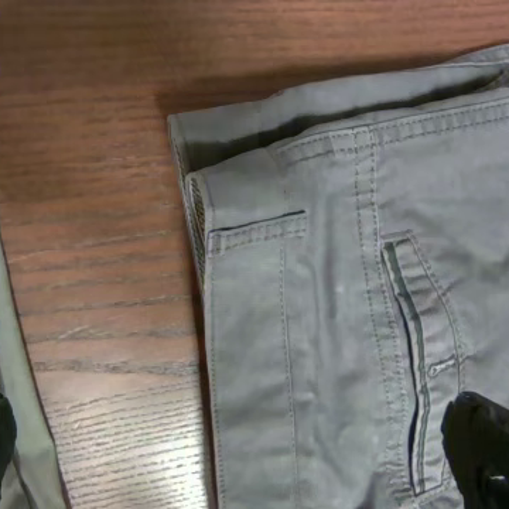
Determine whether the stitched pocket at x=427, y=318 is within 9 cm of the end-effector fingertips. no
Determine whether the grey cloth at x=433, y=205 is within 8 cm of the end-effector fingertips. no
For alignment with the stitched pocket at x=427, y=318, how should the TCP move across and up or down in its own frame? 9.6 cm to the right, 5.4 cm down
